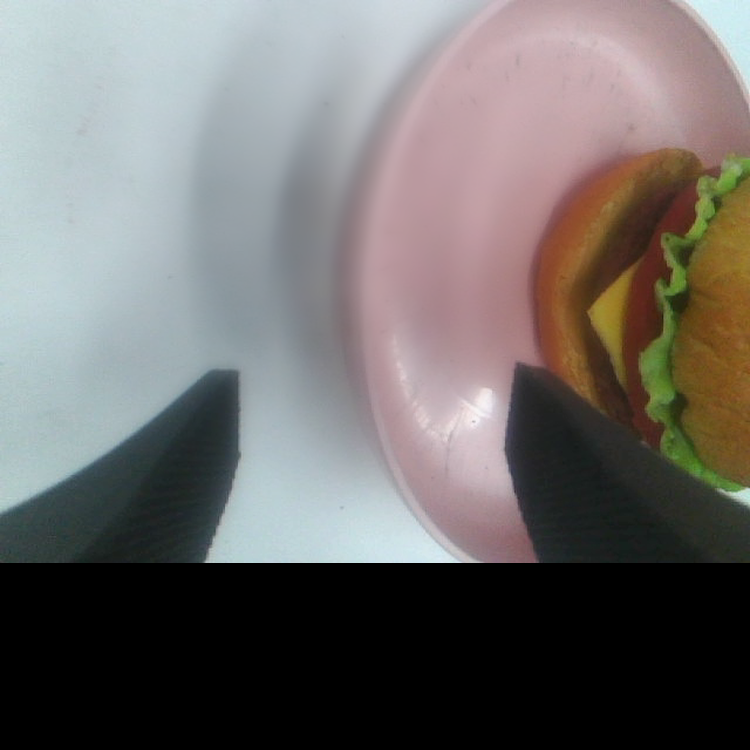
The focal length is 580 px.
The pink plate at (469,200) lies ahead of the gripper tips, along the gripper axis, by 9.6 cm.
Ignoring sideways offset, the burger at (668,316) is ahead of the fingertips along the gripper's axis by 5.1 cm.
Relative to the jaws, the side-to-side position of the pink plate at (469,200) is 3.5 cm right.
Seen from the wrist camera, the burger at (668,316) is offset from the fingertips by 8.6 cm right.
